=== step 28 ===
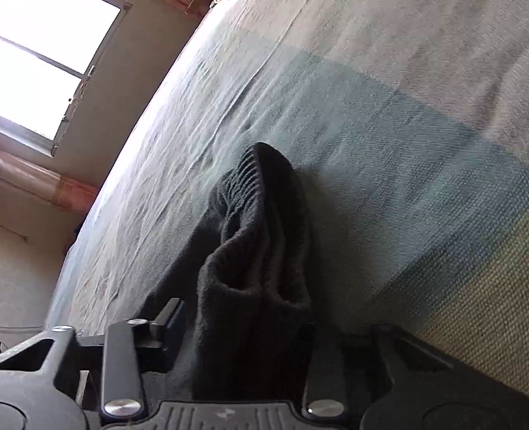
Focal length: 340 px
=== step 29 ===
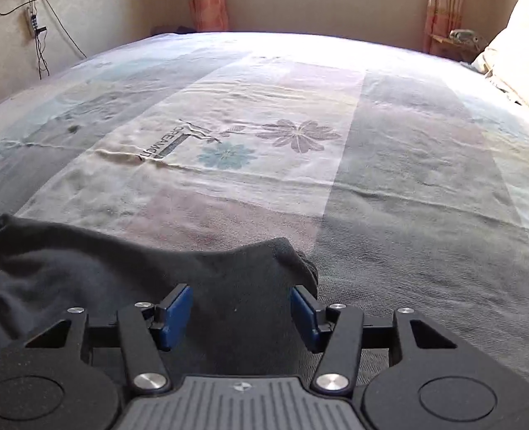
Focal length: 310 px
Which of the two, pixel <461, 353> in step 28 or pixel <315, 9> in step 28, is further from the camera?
pixel <315, 9> in step 28
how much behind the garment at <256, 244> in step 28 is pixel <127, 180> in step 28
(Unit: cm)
65.1
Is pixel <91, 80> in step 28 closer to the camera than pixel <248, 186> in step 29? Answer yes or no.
No
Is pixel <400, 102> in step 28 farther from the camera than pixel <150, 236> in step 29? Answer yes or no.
No
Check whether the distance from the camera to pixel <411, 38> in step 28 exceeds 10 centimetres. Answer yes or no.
Yes
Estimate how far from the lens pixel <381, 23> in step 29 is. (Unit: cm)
190.8
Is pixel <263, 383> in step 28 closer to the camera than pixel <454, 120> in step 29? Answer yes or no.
Yes
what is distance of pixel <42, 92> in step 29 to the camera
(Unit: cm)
75.2
